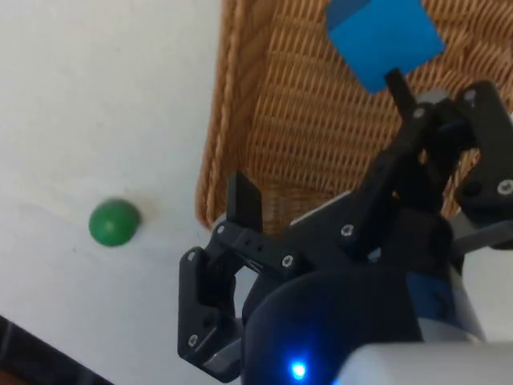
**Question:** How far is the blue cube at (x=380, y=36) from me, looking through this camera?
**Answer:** Close to 27.8 cm.

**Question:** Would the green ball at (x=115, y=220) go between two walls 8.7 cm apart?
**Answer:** Yes.

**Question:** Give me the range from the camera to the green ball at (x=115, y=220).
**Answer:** About 44.3 cm.

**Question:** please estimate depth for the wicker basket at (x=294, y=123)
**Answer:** Its depth is about 38.2 cm.

